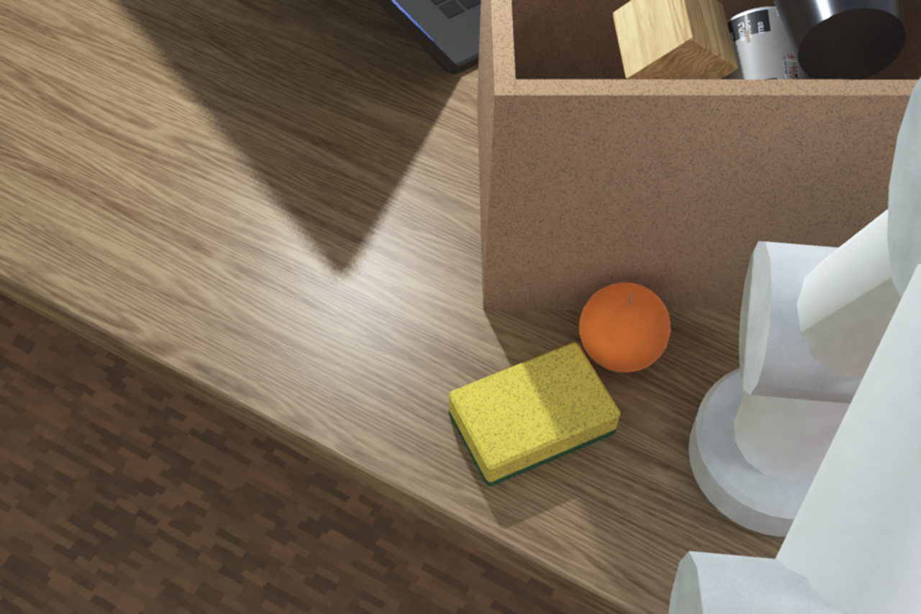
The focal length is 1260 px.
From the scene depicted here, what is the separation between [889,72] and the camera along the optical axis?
89.4 centimetres

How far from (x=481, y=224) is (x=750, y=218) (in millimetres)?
210

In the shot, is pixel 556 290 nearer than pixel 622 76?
Yes

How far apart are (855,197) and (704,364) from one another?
0.515 ft

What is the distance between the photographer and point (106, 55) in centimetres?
103.3

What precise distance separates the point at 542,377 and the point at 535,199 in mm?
122

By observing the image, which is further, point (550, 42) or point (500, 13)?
point (550, 42)

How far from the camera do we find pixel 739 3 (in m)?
0.911

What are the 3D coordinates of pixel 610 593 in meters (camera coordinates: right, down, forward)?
(0.093, 0.178, 0.783)

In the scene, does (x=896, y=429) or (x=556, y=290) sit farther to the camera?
(x=556, y=290)

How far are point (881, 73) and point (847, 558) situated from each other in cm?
61.0

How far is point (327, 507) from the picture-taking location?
4.910 feet

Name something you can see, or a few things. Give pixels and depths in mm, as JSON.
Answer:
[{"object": "sponge", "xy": [532, 413], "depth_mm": 821}]

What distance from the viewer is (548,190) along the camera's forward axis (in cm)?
78.8

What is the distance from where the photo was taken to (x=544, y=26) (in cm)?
92.7

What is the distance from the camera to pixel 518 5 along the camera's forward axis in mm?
910

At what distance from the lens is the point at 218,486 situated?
4.952 feet

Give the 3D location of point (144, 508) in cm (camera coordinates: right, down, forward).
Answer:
(-37.3, 23.8, 149.2)
